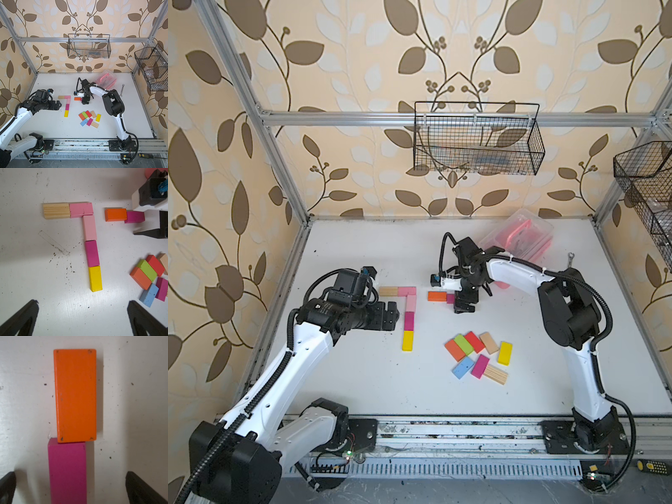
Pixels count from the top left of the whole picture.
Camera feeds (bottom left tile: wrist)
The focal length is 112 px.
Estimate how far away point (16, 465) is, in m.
0.10
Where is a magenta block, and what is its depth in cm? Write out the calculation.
Pixel: (67, 478)
Edge pixels: (49, 478), (86, 477)
Span in pixels = √((86 − 49)² + (478 − 477)²) = 37 px
Real span ≈ 2.9 cm
Depth = focal length × real span ÷ span in pixels = 112 × 2.9 ÷ 37 = 8.8 cm
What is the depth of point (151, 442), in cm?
10.6
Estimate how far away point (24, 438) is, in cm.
9.5
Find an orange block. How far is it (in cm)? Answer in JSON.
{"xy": [75, 395], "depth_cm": 8.0}
